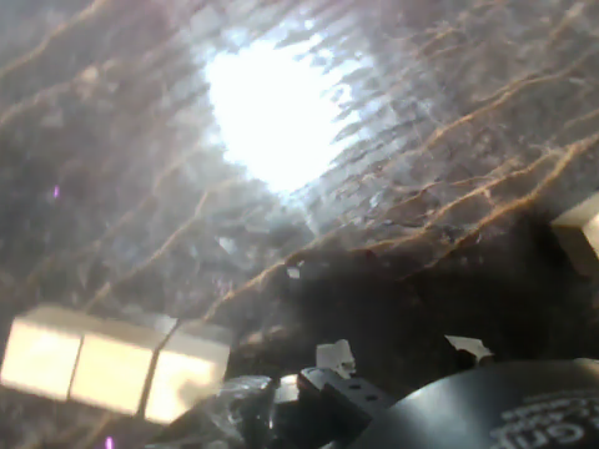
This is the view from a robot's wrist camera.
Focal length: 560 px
Is it more than 39 centimetres from the camera to the spot at [112, 222]?
A) Yes B) No
B) No
How far away from the viewer does the spot at [159, 393] sit?
A) 24.2 centimetres B) 58.2 centimetres C) 15.6 centimetres D) 37.5 centimetres
A) 24.2 centimetres
For the log: distance between the spot at [518, 94] and the spot at [185, 373]?
A) 9.6 centimetres B) 19.8 centimetres
B) 19.8 centimetres
I want to know how far the spot at [131, 296] is from the camera.
A) 38.3 centimetres B) 26.9 centimetres
B) 26.9 centimetres
